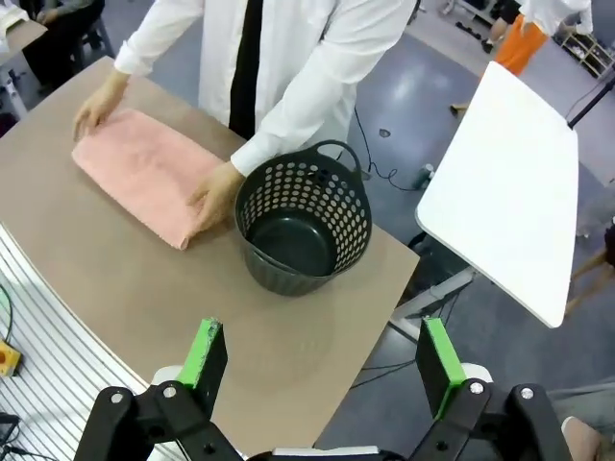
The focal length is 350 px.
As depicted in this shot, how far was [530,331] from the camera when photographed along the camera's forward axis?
177.2 cm

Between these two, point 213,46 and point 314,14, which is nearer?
point 314,14

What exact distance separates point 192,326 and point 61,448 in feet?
1.69

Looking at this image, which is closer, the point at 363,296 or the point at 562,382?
the point at 363,296

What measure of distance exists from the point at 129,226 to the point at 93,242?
9.5 centimetres

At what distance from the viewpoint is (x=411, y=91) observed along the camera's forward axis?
97.58 inches

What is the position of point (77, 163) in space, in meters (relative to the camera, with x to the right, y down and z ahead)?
(-0.572, -0.181, 0.716)

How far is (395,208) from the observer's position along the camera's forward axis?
196.8cm

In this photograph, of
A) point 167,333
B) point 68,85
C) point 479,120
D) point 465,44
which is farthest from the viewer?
point 465,44

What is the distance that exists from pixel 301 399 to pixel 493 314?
1.57 meters

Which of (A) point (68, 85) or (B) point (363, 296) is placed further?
(A) point (68, 85)

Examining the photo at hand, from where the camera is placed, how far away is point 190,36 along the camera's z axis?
7.585ft

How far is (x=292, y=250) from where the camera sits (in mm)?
772

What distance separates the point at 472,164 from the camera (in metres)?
1.03

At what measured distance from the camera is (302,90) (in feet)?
2.04

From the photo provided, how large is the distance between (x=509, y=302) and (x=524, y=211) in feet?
3.57

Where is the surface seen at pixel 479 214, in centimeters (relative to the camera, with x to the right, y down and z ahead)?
(50.9, -6.6, 94.3)

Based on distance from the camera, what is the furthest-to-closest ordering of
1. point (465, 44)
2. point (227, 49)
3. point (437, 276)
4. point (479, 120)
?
point (465, 44), point (437, 276), point (479, 120), point (227, 49)

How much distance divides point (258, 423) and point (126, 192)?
56.5 cm

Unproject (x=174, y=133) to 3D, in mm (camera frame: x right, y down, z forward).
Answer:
(-328, -255, 785)

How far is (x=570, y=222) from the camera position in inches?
40.90

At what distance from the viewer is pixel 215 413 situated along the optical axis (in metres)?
0.60

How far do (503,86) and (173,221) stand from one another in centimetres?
148.5
